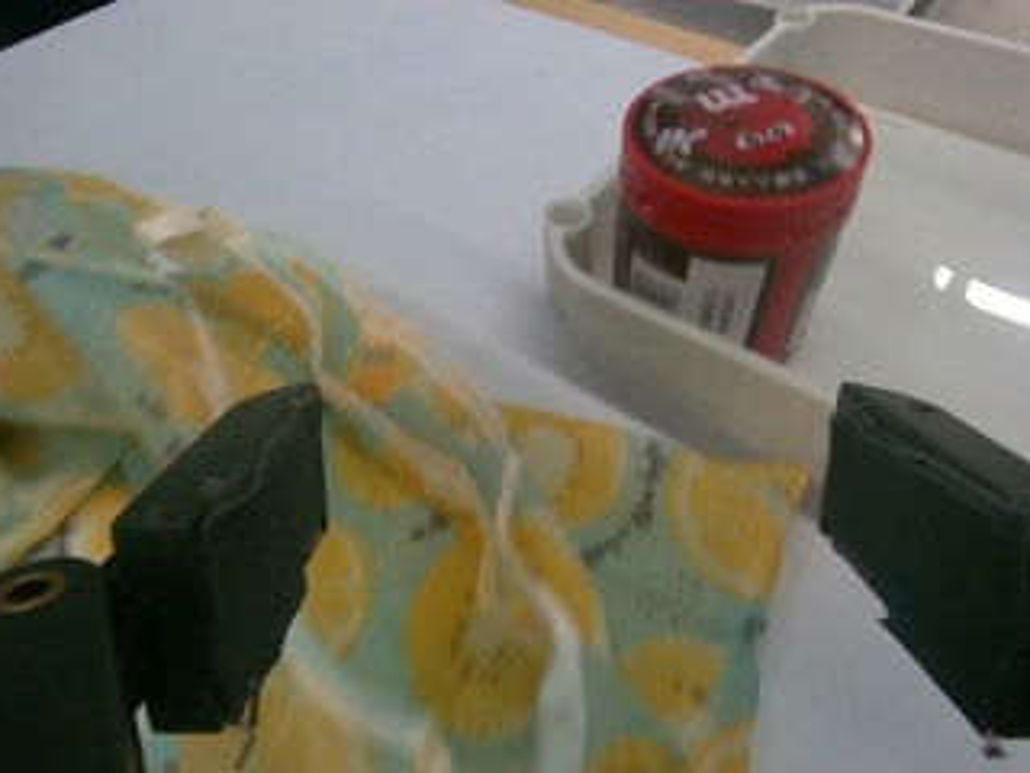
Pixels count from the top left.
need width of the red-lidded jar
approx. 60 millimetres

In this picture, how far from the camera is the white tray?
approx. 240 millimetres

